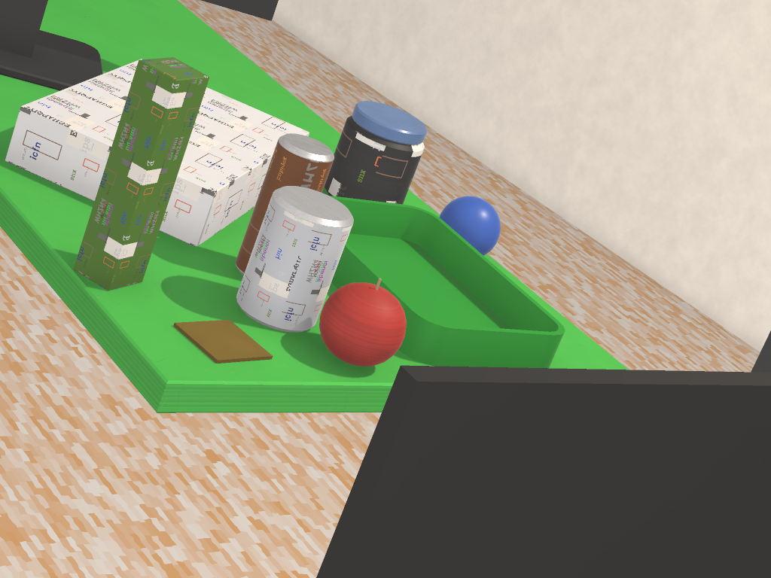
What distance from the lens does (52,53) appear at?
1979mm

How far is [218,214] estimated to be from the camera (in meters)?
1.667

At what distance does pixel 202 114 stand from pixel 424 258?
270mm

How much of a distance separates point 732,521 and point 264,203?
0.498 m

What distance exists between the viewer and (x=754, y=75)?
4.588 metres

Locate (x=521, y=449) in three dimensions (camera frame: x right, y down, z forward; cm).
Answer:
(9.4, 11.1, 122.1)

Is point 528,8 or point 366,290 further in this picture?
point 528,8

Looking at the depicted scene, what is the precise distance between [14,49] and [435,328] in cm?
64.9

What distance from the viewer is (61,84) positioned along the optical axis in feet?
6.240

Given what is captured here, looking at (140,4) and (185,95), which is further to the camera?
(140,4)

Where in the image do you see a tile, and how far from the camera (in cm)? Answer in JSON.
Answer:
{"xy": [223, 341], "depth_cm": 146.8}

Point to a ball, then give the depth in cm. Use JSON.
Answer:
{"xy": [473, 222], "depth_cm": 182.8}

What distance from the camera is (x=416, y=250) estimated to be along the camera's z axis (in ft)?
6.019

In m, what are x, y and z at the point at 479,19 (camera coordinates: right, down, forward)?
(0.281, -0.801, 5.266)

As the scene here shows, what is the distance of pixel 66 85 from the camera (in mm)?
1904

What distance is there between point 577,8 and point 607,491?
12.588ft

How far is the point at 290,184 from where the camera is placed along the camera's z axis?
1575 millimetres

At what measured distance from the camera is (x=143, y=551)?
106.92 inches

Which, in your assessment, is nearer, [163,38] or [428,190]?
[163,38]
